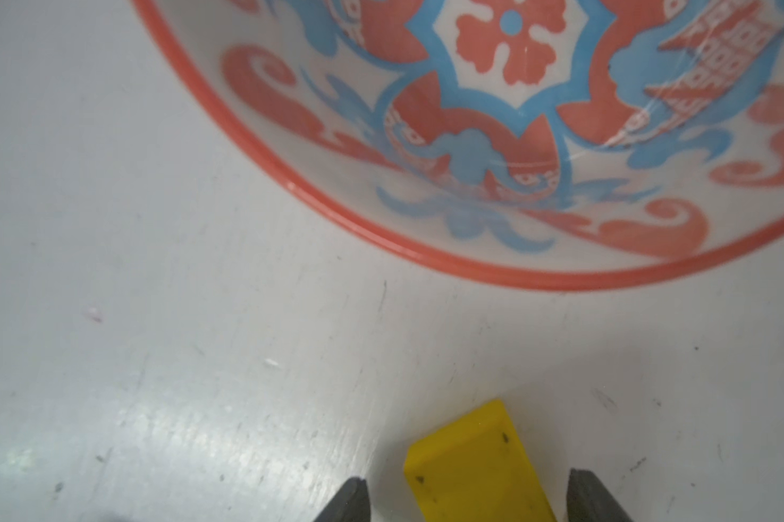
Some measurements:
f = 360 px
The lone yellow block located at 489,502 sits 0.4 in from the gripper's fingertips.
